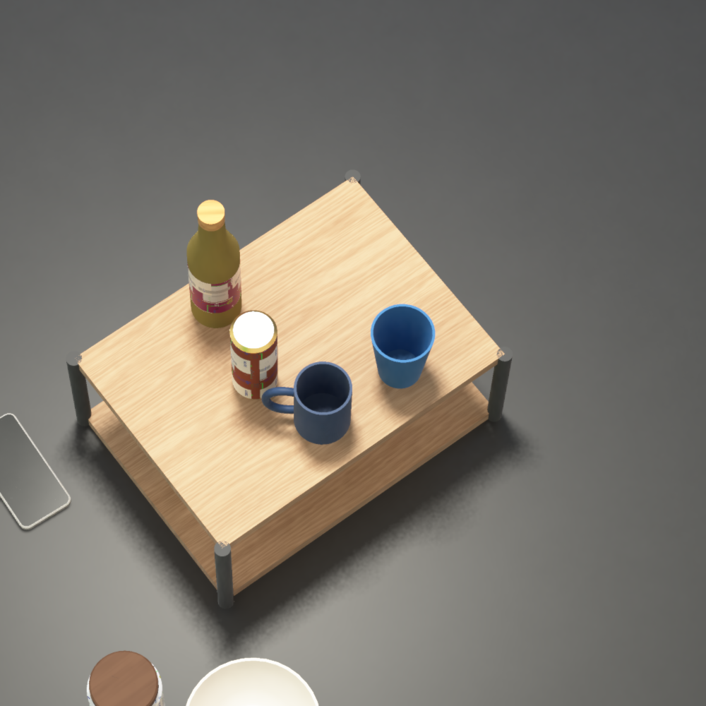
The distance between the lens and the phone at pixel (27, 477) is 3.15m.
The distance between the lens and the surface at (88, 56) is 3.41m.
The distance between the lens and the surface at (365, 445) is 2.99m.
